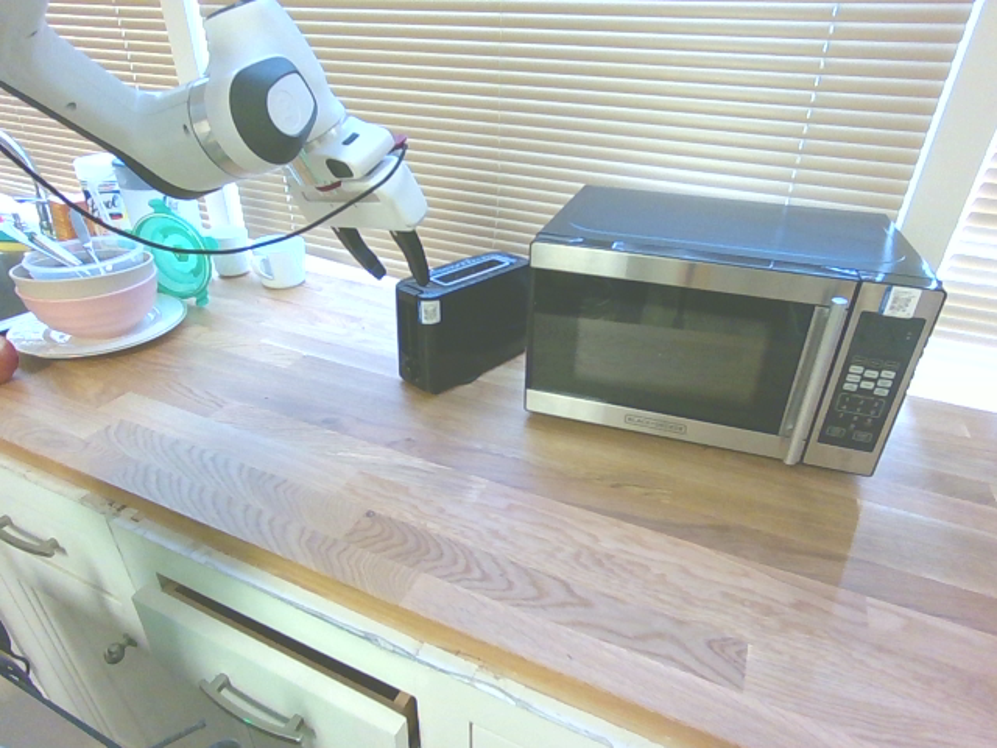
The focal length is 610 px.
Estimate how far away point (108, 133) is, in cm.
53.3
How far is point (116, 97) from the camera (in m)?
0.534
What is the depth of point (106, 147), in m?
0.550
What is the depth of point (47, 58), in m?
0.465
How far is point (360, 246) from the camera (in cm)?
79.6
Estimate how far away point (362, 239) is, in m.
0.795
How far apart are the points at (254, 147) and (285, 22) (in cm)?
14.0
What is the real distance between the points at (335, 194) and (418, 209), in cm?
11.3
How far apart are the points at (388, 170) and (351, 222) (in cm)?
11.6
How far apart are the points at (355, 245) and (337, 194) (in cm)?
9.0
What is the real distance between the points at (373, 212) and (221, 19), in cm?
22.5
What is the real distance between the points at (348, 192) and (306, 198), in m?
0.087
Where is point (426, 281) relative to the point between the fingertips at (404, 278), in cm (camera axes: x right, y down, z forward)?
3.3, 0.9, -3.5
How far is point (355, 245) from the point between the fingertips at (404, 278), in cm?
7.4
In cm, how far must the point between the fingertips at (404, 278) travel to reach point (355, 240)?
7.7
